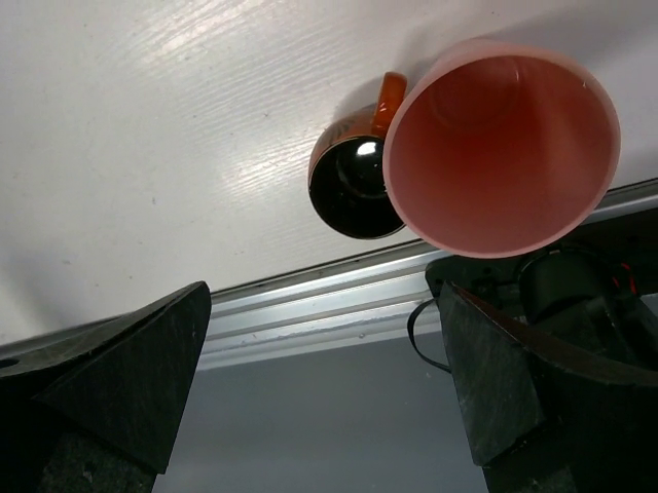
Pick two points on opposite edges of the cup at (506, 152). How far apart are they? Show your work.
True size ~ 8.5 cm
Edge pixels: (393, 118), (609, 184)
Size in the image = sqrt((609 - 393)**2 + (184 - 118)**2) = 226 px
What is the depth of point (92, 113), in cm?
33.4
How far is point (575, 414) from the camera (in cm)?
6.5
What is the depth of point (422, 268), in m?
0.349
